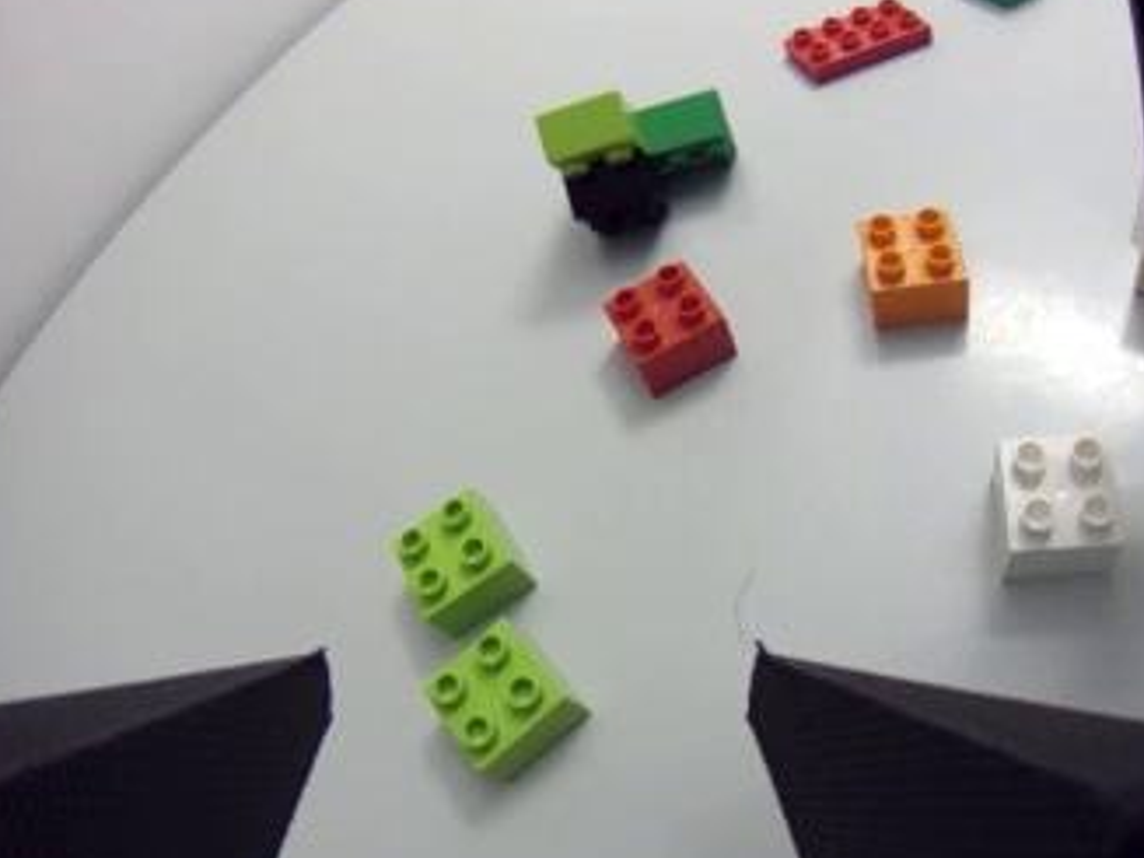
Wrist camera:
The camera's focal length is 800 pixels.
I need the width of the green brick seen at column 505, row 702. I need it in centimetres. 3.1 centimetres.
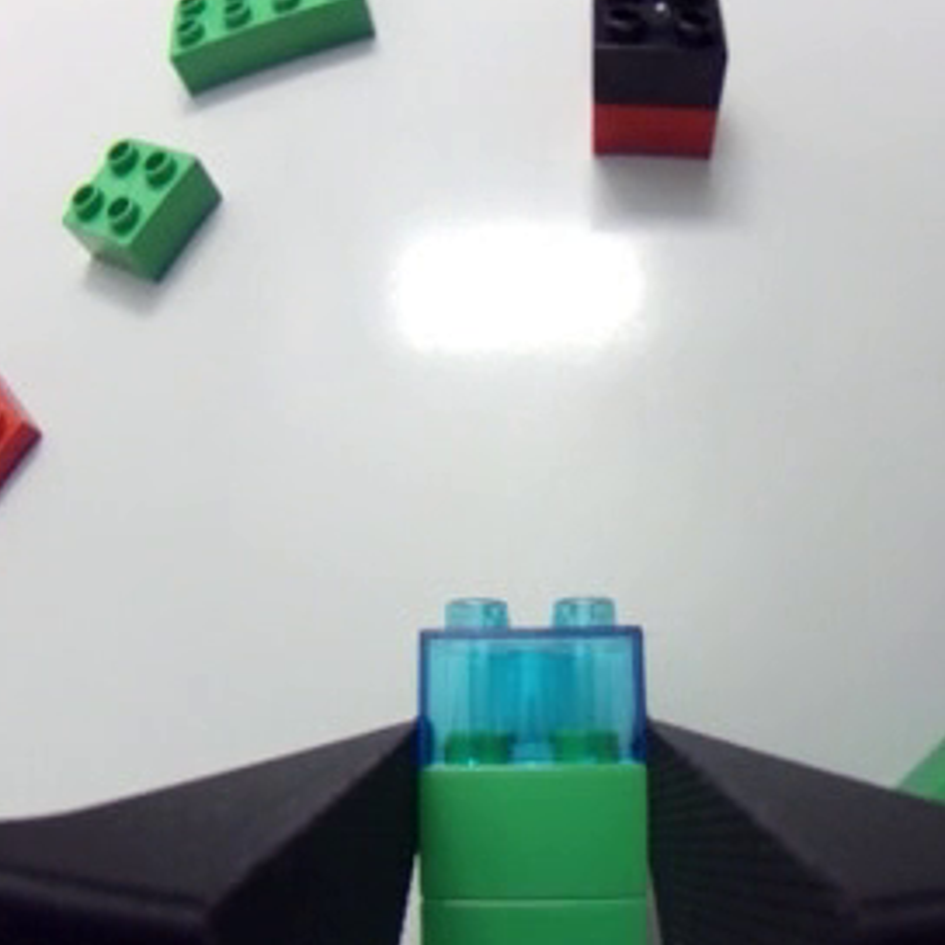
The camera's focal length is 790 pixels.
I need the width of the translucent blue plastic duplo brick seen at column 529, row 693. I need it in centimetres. 1.8 centimetres.
